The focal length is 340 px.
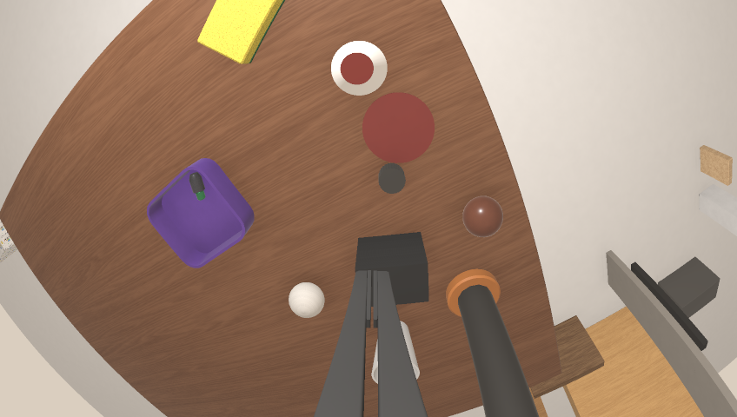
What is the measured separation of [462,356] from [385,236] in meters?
0.317

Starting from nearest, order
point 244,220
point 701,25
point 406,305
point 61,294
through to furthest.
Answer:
point 244,220, point 406,305, point 61,294, point 701,25

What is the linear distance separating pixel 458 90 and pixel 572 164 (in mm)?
1230

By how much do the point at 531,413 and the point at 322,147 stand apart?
40.5cm

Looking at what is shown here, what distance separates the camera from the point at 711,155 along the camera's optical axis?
1153mm

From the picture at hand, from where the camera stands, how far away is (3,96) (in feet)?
3.878

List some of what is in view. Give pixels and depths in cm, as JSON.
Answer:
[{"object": "cap", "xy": [391, 178], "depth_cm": 43.0}, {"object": "ball", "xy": [482, 216], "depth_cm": 41.7}, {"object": "block", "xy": [399, 262], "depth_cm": 42.2}, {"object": "coaster", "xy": [398, 128], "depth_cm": 42.3}, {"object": "plug", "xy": [197, 185], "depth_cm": 44.4}, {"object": "sponge", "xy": [239, 27], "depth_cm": 34.5}]

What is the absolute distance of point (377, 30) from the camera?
14.79 inches

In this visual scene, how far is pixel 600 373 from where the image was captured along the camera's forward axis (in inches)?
56.84

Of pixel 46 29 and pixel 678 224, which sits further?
pixel 678 224

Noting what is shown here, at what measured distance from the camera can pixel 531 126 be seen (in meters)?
1.272

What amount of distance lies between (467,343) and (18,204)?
1054 millimetres

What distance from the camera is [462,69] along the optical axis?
1.286 feet

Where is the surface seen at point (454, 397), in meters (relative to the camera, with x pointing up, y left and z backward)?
(-0.425, -0.192, -0.662)

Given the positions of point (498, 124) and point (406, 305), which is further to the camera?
point (498, 124)

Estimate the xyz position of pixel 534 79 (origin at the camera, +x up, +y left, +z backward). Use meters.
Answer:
(0.524, -0.675, -1.190)

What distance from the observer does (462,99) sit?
40.8 cm

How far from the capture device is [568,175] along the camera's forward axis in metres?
1.354
